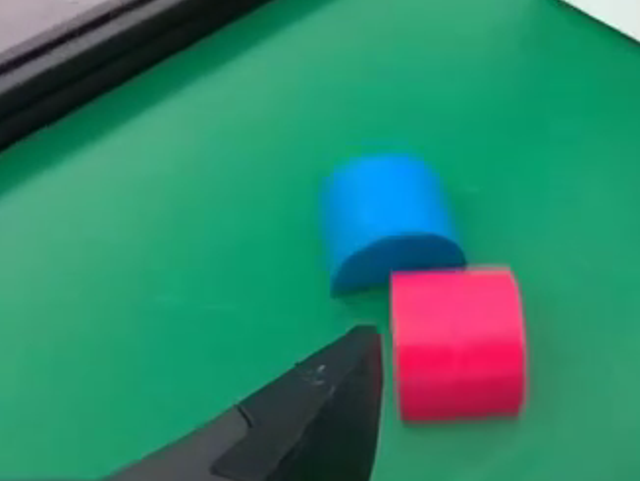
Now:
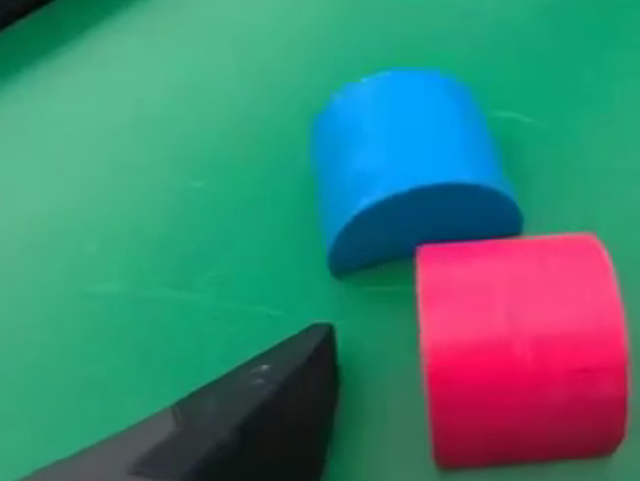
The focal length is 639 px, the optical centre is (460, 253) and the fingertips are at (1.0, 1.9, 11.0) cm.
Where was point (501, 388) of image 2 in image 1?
[444, 368]
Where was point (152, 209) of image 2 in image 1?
[200, 244]
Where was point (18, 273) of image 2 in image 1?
[101, 287]
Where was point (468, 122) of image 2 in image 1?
[428, 192]
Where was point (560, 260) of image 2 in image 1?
[483, 285]
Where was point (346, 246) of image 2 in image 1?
[343, 276]
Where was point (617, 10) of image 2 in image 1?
[545, 110]
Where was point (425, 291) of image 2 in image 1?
[396, 305]
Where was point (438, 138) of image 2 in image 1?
[408, 204]
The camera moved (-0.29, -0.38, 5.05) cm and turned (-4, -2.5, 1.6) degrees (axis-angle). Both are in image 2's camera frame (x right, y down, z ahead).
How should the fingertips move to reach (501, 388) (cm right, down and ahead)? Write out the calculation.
In image 1: (444, 368)
Lens distortion: small
Without the rotation = (444, 368) rotated by (4, 2.5, -1.6) degrees = (474, 322)
Parallax in y = 322 − 388 = -66 px
Pixels from centre = 322 − 253 = 69 px
Depth = (focal length × move down − pixels from centre × move ahead) ÷ parallax = (639 × (-0.38) − 69 × 5.05) ÷ (-66) = (-242.82 − 348.45) ÷ (-66) = -591.27 ÷ (-66) = 9.0 cm
Right of the camera = (x − centre x) × depth ÷ focal length = (501 − 460) × 9.0 ÷ 639 = 0.6 cm
Down from the camera = (y − centre y) × depth ÷ focal length = (388 − 253) × 9.0 ÷ 639 = 1.9 cm
From the fingertips = (right, down, depth) − fingertips = (0.6, 1.9, 9.0) − (1.0, 1.9, 11.0) = (-0.4, 0.0, -2.0) cm
Between the fingers? yes
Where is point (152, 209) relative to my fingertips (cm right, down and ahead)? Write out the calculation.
In image 1: (200, 244)
Lens distortion: small
Without the rotation = (200, 244) rotated by (4, 2.5, -1.6) degrees = (230, 207)
Parallax in x = 230 − 152 = 78 px
Pixels from centre = 230 − 460 = -230 px
Depth = (focal length × move right − pixels from centre × move ahead) ÷ parallax = (639 × (-0.29) − (-230) × 5.05) ÷ 78 = (-185.31 − (-1161.5)) ÷ 78 = 976.19 ÷ 78 = 12.5 cm
Right of the camera = (x − centre x) × depth ÷ focal length = (152 − 460) × 12.5 ÷ 639 = -6.0 cm
Down from the camera = (y − centre y) × depth ÷ focal length = (209 − 253) × 12.5 ÷ 639 = -0.9 cm
From the fingertips = (right, down, depth) − fingertips = (-6.0, -0.9, 12.5) − (1.0, 1.9, 11.0) = (-7.0, -2.8, 1.5) cm
Between the fingers? no
